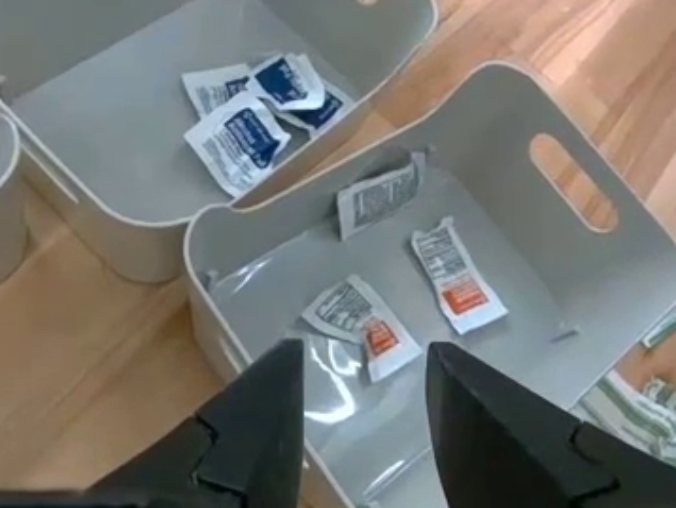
1. Nudging the narrow pale strip packet at (469, 303) sideways with fingers on its right side in the camera's view: away from the gripper or toward the gripper?
Toward the gripper.
2. Right or left: which direction should I push the narrow pale strip packet at (469, 303) to widen its gap from the photo's centre line?
Right.
